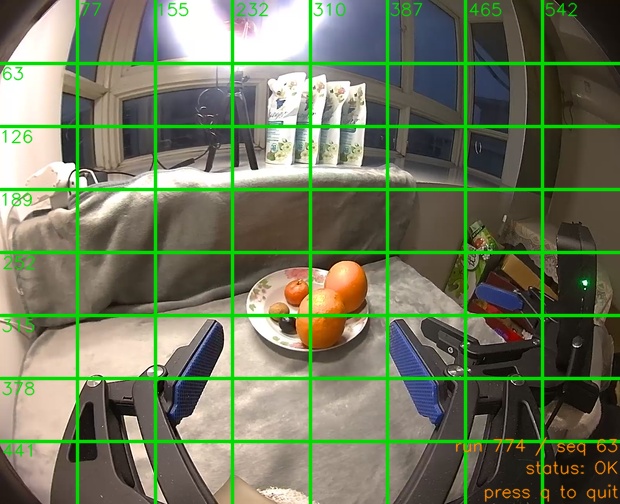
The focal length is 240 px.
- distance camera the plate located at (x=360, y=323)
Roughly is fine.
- The image puts the plate located at (x=360, y=323) at a depth of 31 centimeters.
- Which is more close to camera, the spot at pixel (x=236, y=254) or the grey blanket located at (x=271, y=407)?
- Between the grey blanket located at (x=271, y=407) and the spot at pixel (x=236, y=254), the nearer to the camera turns out to be the grey blanket located at (x=271, y=407).
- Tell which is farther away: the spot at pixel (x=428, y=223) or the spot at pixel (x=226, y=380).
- Between the spot at pixel (x=428, y=223) and the spot at pixel (x=226, y=380), the more distant from the lens is the spot at pixel (x=428, y=223).
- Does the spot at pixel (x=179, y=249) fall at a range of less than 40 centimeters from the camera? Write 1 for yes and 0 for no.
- 1
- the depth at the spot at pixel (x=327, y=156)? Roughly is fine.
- From where the picture was taken, the spot at pixel (x=327, y=156) is about 55 centimeters away.
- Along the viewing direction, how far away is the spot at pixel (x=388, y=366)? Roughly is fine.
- The depth of the spot at pixel (x=388, y=366) is 27 centimeters.
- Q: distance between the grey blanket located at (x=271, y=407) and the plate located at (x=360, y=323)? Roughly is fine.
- The distance from the grey blanket located at (x=271, y=407) to the plate located at (x=360, y=323) is 16 centimeters.
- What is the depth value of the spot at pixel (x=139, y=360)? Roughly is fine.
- The spot at pixel (x=139, y=360) appears at a camera distance of 25 centimeters.
